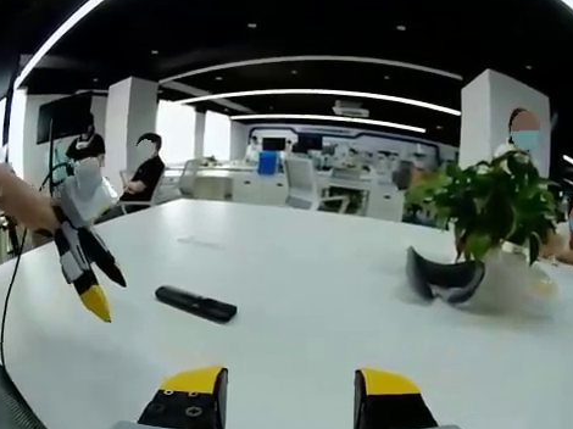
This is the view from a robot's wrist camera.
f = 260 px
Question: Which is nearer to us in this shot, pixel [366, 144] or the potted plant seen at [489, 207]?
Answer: The potted plant seen at [489, 207] is closest.

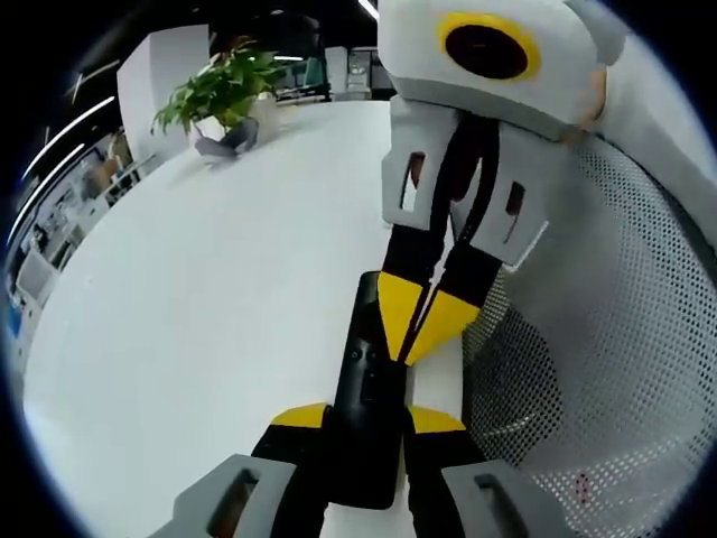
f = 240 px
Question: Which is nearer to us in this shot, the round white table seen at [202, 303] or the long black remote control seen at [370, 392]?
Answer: The long black remote control is closest.

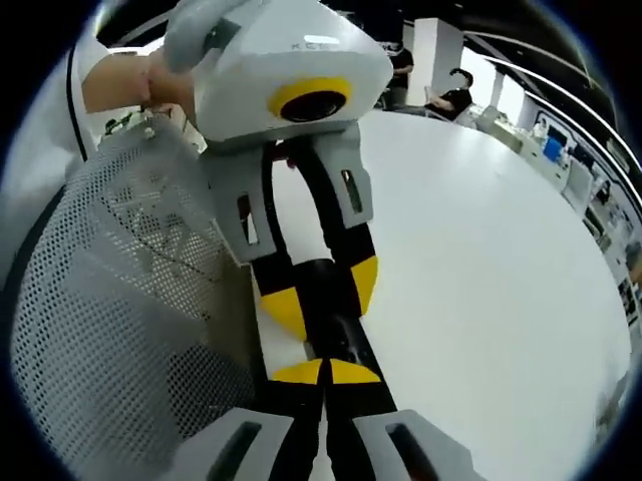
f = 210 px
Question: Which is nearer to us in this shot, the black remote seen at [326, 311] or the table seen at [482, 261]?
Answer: The black remote is closest.

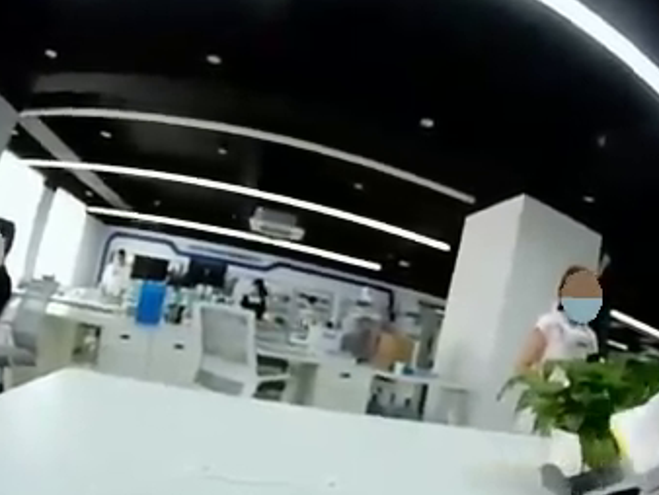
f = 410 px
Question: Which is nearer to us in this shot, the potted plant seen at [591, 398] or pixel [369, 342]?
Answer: The potted plant seen at [591, 398] is closest.

